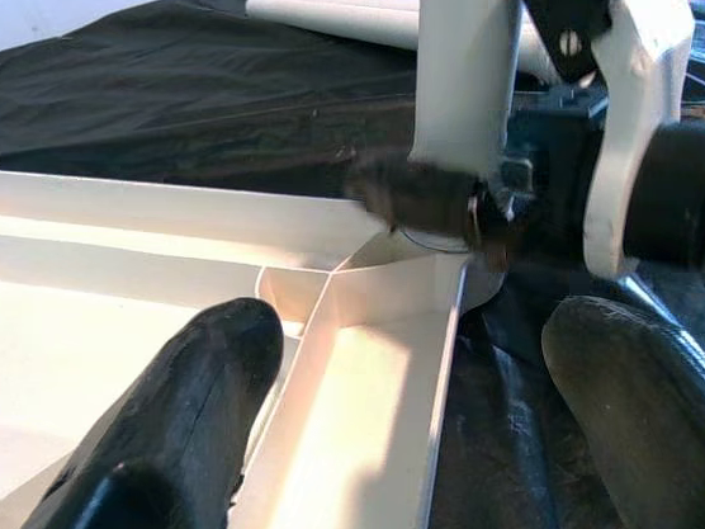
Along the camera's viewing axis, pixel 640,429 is 2.8 inches out.
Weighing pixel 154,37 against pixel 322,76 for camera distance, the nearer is pixel 322,76.
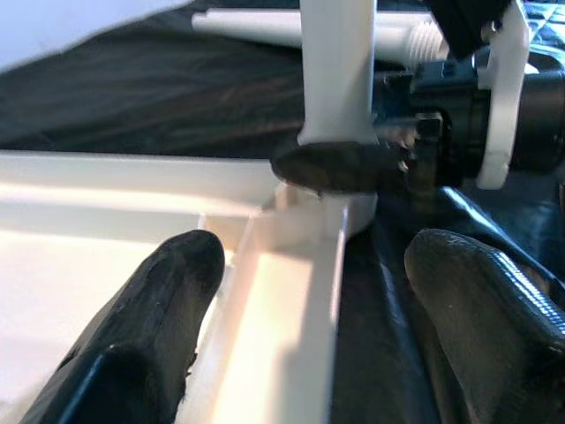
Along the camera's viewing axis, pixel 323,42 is 6.7 inches out.
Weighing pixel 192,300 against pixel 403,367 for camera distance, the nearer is pixel 192,300.
